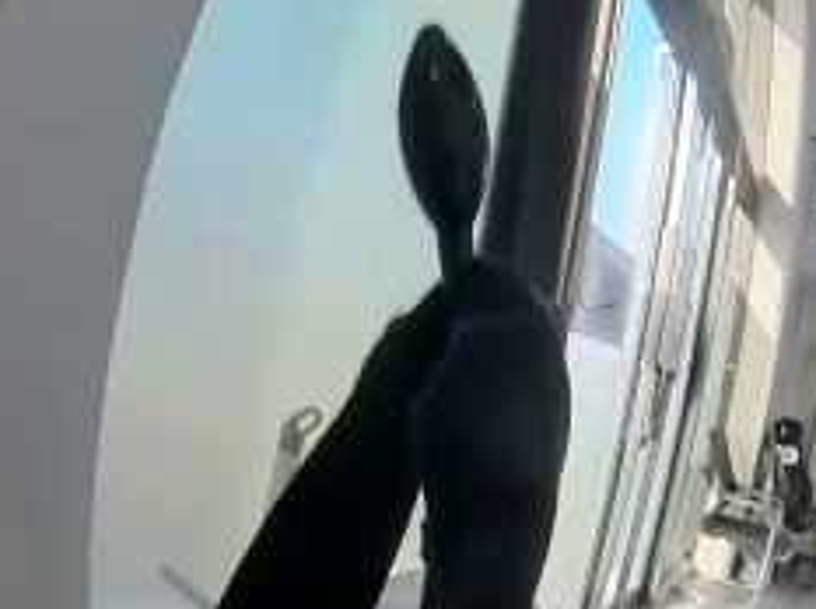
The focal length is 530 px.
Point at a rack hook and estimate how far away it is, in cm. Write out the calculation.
Pixel: (439, 113)
Endpoints: (401, 156), (488, 146)
Apparent size = √((488 - 401)² + (156 - 146)²) = 88 px
Physical size ≈ 1.9 cm
Distance = focal length × physical size / apparent size = 530 × 1.9 / 88 = 11.4 cm
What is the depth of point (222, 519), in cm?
69.5
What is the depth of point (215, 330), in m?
0.65
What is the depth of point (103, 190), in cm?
21.6
